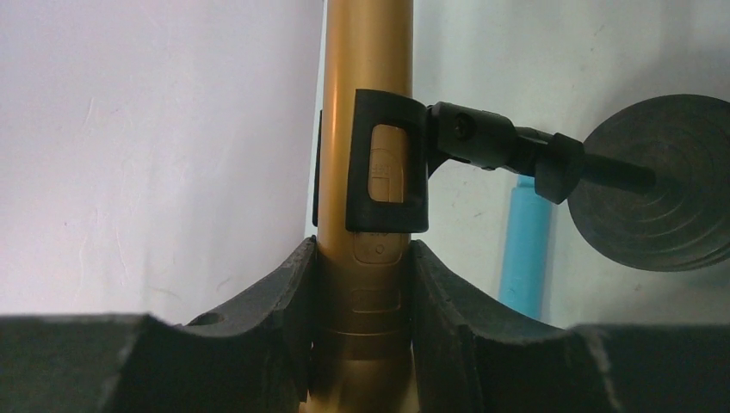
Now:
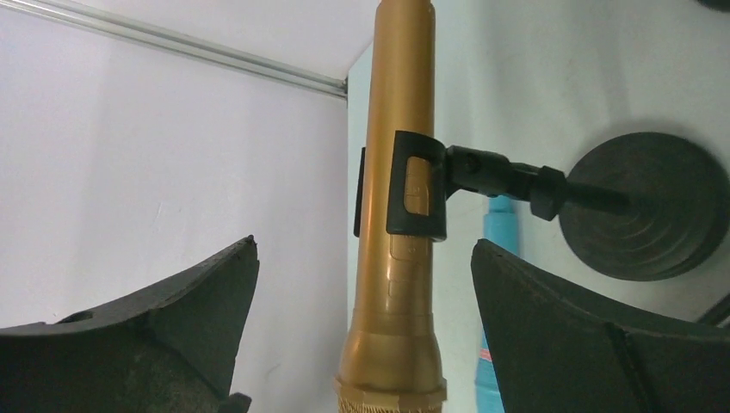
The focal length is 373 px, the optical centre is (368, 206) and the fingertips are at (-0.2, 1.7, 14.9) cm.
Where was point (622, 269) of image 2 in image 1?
[636, 257]
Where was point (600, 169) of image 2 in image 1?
[624, 137]
